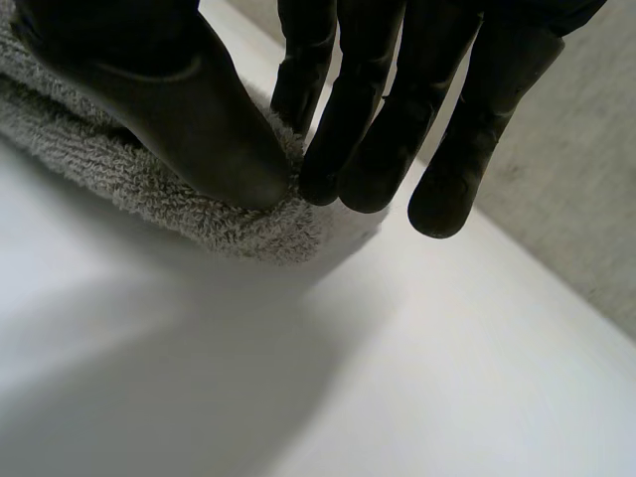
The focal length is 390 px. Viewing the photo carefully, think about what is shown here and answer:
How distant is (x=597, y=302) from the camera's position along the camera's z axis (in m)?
0.525

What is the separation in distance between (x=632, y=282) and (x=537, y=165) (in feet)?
0.630

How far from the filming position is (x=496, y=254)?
472mm

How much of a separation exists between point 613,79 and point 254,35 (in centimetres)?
54.1

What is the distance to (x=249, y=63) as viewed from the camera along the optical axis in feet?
1.831

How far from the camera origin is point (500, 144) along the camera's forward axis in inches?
21.84

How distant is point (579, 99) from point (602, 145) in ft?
0.214

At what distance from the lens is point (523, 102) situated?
0.531 metres

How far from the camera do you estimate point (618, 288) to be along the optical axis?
509 mm

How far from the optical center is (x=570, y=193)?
52.0cm

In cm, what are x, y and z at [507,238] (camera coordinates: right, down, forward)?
(27.6, 0.4, 55.9)

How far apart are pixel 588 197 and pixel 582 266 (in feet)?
0.310

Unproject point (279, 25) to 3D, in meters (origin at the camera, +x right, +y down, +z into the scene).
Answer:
(-0.064, -0.387, 0.717)

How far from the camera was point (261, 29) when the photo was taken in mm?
735

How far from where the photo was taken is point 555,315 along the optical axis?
16.71 inches

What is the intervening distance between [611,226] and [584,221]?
0.097 ft

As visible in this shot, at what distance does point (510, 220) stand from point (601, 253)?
119 mm

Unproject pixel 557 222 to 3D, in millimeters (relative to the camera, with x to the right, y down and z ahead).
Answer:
(334, -18, 534)
